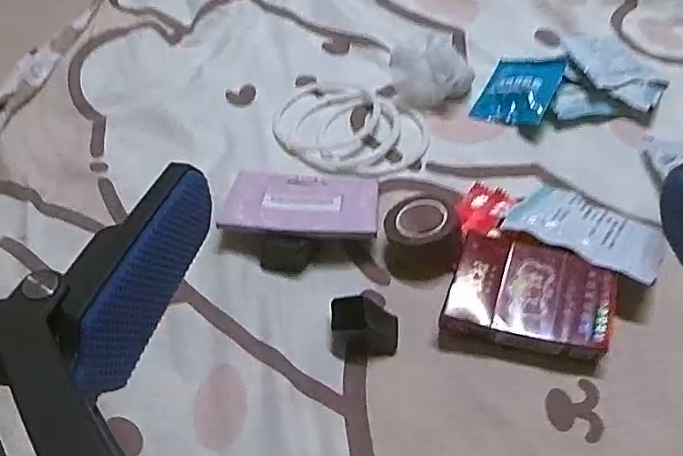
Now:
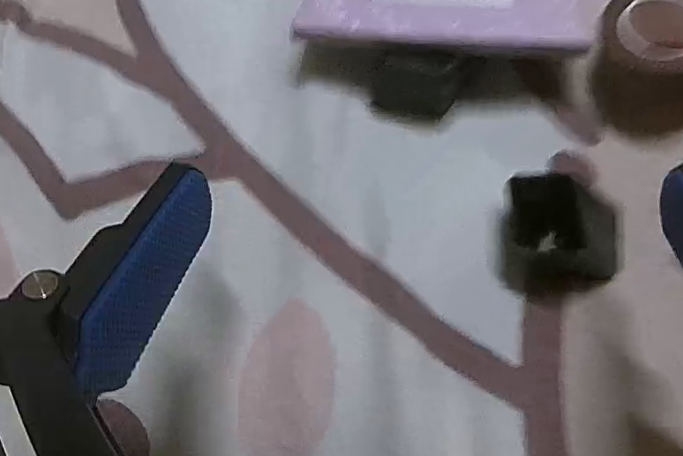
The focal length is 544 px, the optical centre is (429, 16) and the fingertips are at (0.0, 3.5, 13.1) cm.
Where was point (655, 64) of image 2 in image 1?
[414, 240]
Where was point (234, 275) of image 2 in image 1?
[188, 350]
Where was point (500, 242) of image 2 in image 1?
[331, 332]
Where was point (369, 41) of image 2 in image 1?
[257, 229]
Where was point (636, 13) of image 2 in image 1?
[408, 212]
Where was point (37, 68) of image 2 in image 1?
[52, 233]
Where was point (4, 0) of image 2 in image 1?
[22, 186]
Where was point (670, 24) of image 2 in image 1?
[426, 218]
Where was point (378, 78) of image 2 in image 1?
[263, 250]
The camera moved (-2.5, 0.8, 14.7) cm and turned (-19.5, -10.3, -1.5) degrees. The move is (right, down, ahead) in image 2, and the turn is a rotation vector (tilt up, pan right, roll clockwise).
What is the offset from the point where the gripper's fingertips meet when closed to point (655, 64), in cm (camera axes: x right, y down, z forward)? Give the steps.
Same point in image 1: (414, 240)
Lens distortion: too large to triangulate
Depth by eye: about 14.9 cm
Right of the camera: about 6.6 cm
Down from the camera: about 1.4 cm
Offset = (right, down, depth) - fingertips = (6.6, 1.4, 14.9) - (0.0, 3.5, 13.1) = (6.6, -2.1, 1.8) cm
Between the fingers? no
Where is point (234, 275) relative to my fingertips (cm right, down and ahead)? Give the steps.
Same point in image 1: (188, 350)
Lens distortion: too large to triangulate
Depth by eye: about 13.7 cm
Right of the camera: about -5.6 cm
Down from the camera: about 7.5 cm
Offset = (right, down, depth) - fingertips = (-5.6, 7.5, 13.7) - (0.0, 3.5, 13.1) = (-5.6, 4.0, 0.6) cm
Between the fingers? no
